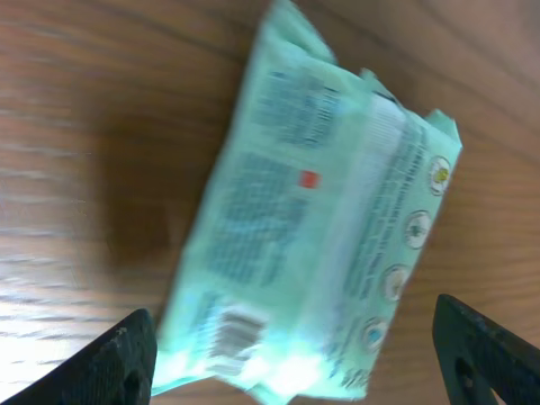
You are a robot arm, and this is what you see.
how far the mint-green tissue pack at pixel (321, 214) from the surface at (404, 20)
(A) 9.7cm (B) 4.4cm (C) 2.0cm (D) 21.1cm
(A)
What is the distance between the surface at (347, 218) and the surface at (179, 179), measured point to point?
(A) 3.4cm (B) 9.3cm (C) 5.7cm
(C)
How far back from the lens is the mint-green tissue pack at pixel (321, 214)?
(A) 5.9cm (B) 11.4cm (C) 3.1cm (D) 21.9cm
(B)
How far away from the viewer does the surface at (235, 214) sit?
(A) 11.6cm (B) 5.9cm (C) 8.2cm (D) 4.2cm
(A)
Quick one: how much further out is the surface at (123, 18) than the surface at (534, 380)?
(A) 25.6cm (B) 5.4cm (C) 9.0cm (D) 15.2cm
(B)
